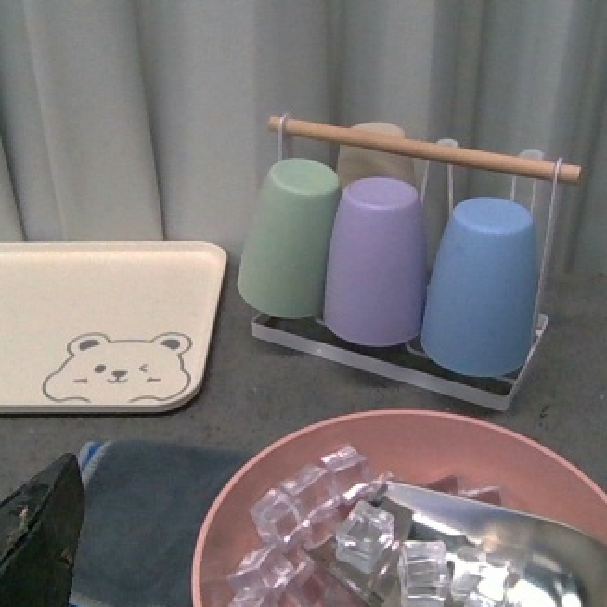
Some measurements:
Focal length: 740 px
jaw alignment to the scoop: Right: 103 millimetres / down: 186 millimetres
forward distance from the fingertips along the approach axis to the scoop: 138 millimetres
